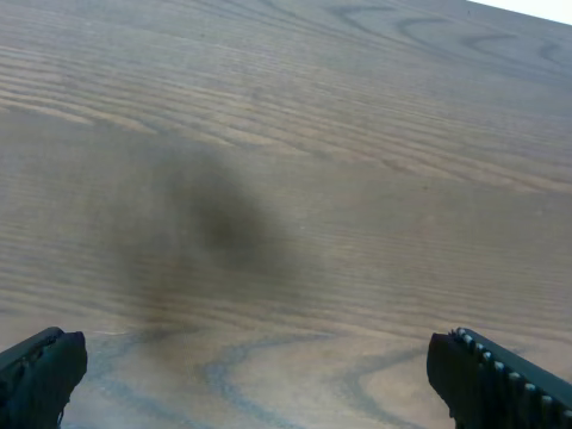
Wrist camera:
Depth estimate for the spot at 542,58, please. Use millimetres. Roughly 602 mm.
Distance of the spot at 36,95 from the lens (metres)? Estimated at 0.357 m.
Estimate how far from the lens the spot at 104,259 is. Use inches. Maybe 12.2 in.
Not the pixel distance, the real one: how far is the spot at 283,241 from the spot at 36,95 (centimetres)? roughly 27.6 cm
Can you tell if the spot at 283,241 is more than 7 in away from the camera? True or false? true
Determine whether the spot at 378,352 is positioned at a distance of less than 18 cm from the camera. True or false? false
